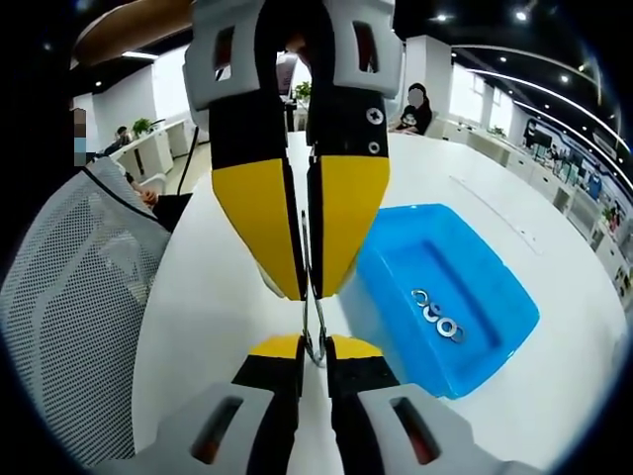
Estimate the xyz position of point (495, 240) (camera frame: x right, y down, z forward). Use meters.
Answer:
(0.278, -0.001, 0.243)

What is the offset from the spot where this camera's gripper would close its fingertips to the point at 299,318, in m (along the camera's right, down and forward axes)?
(-0.020, 0.001, 0.039)

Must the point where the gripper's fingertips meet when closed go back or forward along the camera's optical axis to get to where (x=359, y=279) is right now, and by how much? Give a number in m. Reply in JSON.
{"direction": "forward", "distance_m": 0.069}

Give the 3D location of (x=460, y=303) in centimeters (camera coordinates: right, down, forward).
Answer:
(14.0, 6.1, 16.5)

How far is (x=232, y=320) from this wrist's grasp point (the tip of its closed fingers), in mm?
84

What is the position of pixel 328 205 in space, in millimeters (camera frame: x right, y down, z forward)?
(3, -10, 59)

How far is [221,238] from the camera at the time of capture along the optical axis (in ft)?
0.786

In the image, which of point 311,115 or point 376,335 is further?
point 376,335

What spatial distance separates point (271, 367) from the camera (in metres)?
0.072

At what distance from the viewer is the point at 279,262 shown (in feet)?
0.211

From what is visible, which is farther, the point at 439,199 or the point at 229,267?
the point at 439,199

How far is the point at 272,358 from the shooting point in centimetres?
7.8

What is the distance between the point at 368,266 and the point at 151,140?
3563 millimetres

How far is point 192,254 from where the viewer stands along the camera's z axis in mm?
217

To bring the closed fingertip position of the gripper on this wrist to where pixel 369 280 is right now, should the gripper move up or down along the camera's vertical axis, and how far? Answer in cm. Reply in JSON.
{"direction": "up", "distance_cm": 2.8}

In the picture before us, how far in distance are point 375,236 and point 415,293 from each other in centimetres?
7.0

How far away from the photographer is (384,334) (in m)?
0.151

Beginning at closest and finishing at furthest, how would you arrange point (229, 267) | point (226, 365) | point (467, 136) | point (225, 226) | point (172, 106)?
point (226, 365) < point (229, 267) < point (225, 226) < point (467, 136) < point (172, 106)

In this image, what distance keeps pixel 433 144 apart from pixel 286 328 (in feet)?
2.837

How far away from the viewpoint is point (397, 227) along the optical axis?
0.205m

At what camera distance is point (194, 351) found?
0.431 feet

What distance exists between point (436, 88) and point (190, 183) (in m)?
4.671

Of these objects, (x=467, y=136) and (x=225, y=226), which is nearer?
(x=225, y=226)

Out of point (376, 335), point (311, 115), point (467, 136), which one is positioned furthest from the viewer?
point (467, 136)

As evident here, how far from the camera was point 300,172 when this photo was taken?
1.287 feet

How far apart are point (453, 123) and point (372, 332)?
12.224 ft

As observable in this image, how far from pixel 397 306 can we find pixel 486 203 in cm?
38.4
